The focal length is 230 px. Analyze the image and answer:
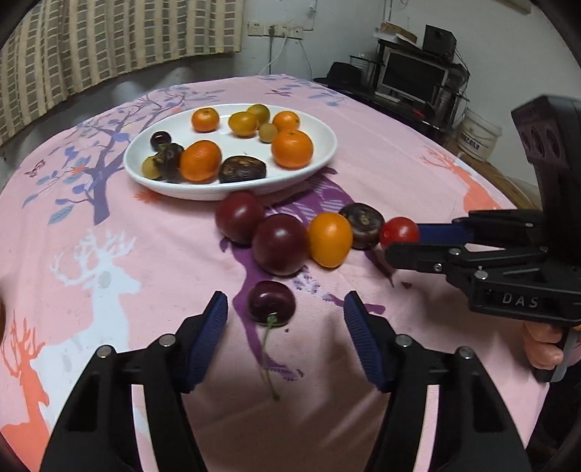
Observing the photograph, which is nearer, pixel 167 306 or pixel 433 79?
pixel 167 306

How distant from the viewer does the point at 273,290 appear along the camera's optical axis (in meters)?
0.13

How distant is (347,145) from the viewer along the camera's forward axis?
12.25 inches

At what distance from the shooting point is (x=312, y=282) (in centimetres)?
15.8

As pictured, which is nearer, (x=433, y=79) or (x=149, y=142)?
(x=149, y=142)

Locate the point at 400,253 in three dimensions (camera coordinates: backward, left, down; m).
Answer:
(-0.133, -0.069, 0.011)

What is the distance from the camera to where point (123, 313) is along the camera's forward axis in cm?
12.1

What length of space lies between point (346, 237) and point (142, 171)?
0.20 meters

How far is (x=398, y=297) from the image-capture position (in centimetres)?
15.4

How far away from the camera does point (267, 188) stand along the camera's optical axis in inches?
7.06

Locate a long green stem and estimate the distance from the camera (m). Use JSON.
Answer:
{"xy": [264, 351], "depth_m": 0.122}

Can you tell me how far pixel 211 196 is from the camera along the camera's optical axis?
172 mm

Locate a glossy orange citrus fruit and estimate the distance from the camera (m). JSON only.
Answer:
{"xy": [330, 238], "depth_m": 0.151}

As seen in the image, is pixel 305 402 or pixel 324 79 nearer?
pixel 305 402

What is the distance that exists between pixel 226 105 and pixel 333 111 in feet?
0.69

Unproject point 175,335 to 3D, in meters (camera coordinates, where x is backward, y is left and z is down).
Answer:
(-0.076, 0.046, 0.040)

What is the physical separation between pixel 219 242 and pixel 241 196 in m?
0.04

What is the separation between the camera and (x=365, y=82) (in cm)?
114.9

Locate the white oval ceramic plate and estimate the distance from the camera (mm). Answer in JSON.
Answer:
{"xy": [305, 170], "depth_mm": 186}

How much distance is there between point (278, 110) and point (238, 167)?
20.1 centimetres
